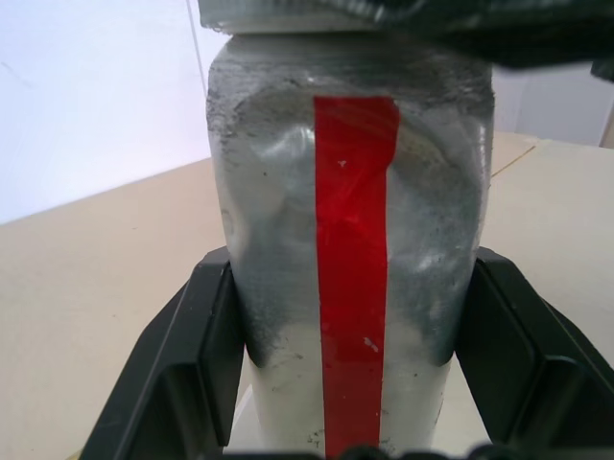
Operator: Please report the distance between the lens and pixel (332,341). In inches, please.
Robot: Maybe 2.8in.
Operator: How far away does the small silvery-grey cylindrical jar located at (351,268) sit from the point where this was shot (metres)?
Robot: That's 0.063m.
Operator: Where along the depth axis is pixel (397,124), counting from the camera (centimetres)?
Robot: Around 5.7cm.
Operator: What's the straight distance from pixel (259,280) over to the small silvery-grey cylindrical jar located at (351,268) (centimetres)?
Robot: Looks like 1.7cm.
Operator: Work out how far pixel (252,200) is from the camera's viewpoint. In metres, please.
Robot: Around 0.063m.
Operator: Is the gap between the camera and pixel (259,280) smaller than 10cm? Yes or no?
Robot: Yes.
